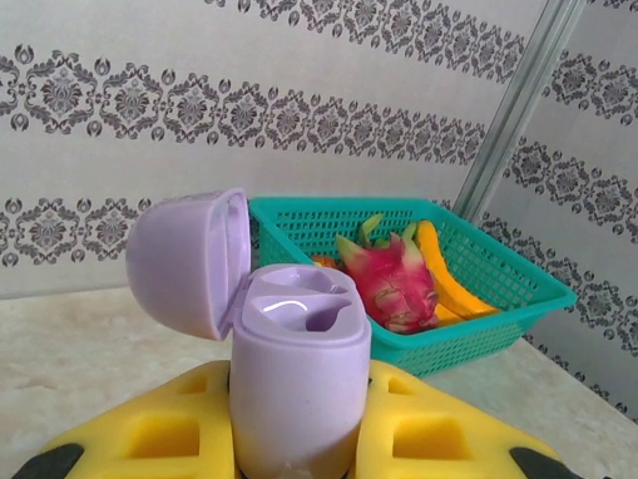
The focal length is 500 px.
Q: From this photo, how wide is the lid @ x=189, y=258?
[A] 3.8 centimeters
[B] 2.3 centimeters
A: [B] 2.3 centimeters
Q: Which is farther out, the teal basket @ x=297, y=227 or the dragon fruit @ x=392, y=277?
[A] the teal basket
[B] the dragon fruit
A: [A] the teal basket
